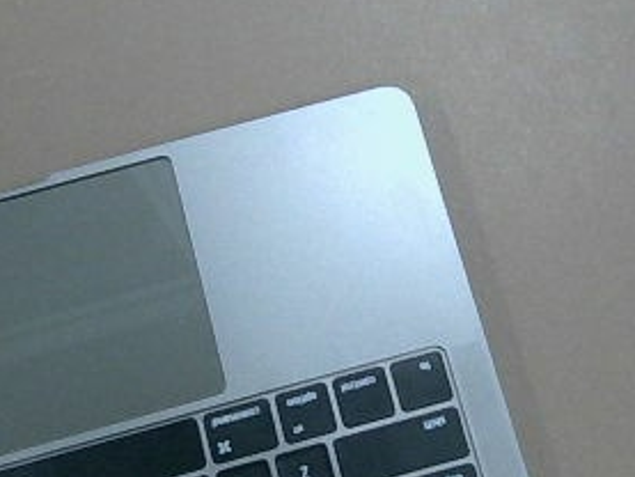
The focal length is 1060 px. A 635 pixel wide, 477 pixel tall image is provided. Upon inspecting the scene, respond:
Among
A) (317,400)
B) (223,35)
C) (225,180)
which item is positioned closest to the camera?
(317,400)

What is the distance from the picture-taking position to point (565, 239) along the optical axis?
1.161 ft

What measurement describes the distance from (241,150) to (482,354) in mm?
107

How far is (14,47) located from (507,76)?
176mm

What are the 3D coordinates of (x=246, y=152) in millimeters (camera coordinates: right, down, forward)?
(-24, -29, 365)

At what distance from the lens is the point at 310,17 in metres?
0.389

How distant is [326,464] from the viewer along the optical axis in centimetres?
32.9

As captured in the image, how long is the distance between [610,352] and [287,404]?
0.350 ft

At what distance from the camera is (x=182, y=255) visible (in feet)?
1.166

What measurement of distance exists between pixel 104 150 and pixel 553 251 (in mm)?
159

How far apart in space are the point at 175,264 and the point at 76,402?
0.055 m

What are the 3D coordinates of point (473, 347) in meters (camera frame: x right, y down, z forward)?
(0.050, 0.035, 0.337)

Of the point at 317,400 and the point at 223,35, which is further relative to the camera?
the point at 223,35

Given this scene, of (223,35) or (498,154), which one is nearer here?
(498,154)

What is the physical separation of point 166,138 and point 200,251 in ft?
0.155

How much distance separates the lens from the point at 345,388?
1.103ft

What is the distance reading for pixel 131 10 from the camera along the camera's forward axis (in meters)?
0.396

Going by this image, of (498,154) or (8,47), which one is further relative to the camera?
(8,47)

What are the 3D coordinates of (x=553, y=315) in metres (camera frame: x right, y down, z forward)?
(0.078, 0.025, 0.346)

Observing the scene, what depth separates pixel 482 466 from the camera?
1.065 ft

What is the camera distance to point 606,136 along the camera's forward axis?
0.364m

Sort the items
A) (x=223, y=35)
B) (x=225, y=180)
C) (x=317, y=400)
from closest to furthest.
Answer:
(x=317, y=400) < (x=225, y=180) < (x=223, y=35)

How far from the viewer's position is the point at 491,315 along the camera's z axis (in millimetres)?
348
